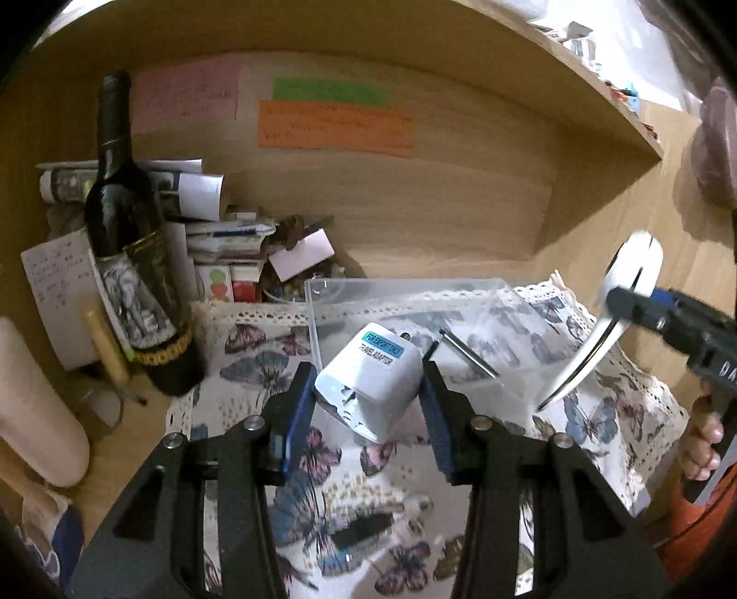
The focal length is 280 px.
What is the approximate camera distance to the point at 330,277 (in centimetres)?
36.2

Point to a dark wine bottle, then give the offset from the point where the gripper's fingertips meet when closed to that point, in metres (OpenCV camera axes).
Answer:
(134, 243), offset (-0.167, -0.073, 0.018)

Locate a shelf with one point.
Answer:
(599, 101)

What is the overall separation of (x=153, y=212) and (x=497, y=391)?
0.374m

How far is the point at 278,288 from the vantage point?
323 millimetres

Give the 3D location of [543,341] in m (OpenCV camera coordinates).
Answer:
(0.264, 0.066, 0.366)

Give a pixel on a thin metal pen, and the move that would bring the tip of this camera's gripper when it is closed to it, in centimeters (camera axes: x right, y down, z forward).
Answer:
(468, 352), offset (11.9, 3.0, 18.9)

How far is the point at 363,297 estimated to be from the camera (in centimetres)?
34.0

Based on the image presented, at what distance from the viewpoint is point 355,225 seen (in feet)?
1.303

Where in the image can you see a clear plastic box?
(414, 295)

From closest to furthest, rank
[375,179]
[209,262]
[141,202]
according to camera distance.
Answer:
[141,202]
[209,262]
[375,179]

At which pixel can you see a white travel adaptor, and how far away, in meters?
(371,384), 0.089 meters

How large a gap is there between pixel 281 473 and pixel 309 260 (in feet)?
0.920

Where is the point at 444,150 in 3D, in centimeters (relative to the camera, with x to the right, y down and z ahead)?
(11.1, -21.5, 36.4)

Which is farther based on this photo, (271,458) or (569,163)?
(569,163)

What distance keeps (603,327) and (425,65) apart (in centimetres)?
33.5

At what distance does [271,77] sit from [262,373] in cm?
34.0

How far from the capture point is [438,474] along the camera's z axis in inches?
7.94

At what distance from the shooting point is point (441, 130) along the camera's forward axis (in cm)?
34.5

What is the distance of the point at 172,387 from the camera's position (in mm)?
222

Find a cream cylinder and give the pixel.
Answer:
(32, 406)

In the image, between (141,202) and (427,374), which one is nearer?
(427,374)

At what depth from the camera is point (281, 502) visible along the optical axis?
16.5cm
